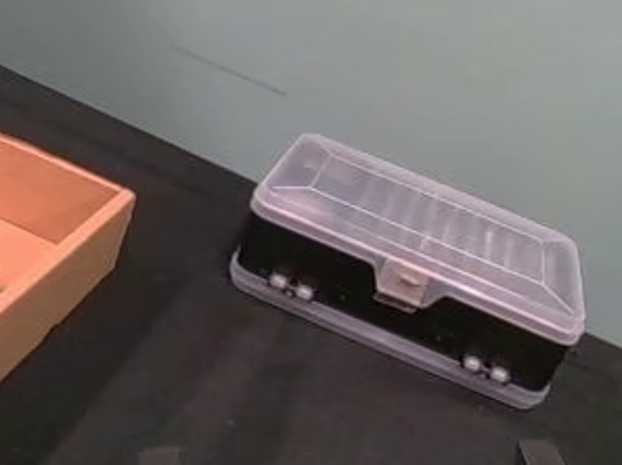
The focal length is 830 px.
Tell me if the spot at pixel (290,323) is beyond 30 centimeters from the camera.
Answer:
Yes.
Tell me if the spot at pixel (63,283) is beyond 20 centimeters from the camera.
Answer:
Yes.
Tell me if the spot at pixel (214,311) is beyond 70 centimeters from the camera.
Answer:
No.
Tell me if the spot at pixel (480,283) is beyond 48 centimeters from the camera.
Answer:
No.
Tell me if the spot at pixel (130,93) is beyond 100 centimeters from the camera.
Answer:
No.
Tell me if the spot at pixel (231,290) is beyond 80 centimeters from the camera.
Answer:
No.
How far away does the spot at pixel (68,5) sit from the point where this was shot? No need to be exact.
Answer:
77 centimeters.
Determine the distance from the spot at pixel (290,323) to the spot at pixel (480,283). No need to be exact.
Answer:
9 centimeters.
